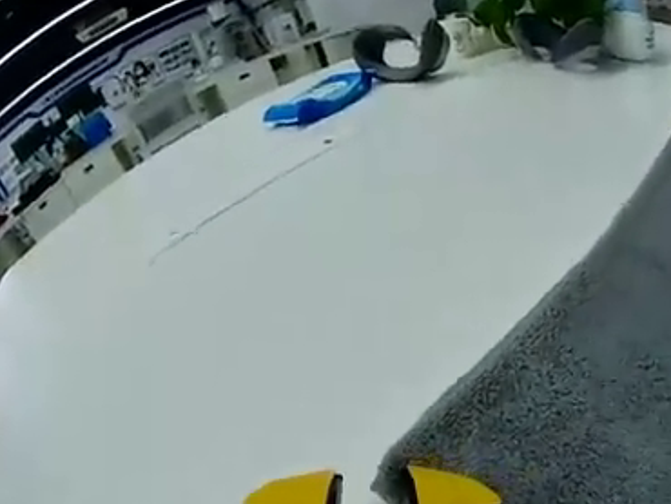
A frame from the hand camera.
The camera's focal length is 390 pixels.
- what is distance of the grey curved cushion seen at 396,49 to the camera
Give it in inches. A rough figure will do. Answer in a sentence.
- The grey curved cushion seen at 396,49 lies at roughly 26 inches from the camera.
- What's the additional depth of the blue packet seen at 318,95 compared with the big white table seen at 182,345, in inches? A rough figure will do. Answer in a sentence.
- Measured from the camera, the blue packet seen at 318,95 sits behind the big white table seen at 182,345 by 14 inches.
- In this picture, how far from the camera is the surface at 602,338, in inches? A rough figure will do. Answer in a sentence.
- Looking through the camera, the surface at 602,338 is about 5 inches away.
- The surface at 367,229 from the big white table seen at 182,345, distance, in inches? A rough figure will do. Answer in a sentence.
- The big white table seen at 182,345 lies at a distance from the surface at 367,229 of about 6 inches.
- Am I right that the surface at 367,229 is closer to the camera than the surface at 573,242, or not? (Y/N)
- N
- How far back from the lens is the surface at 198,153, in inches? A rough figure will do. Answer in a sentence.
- The photo places the surface at 198,153 at a depth of 26 inches.
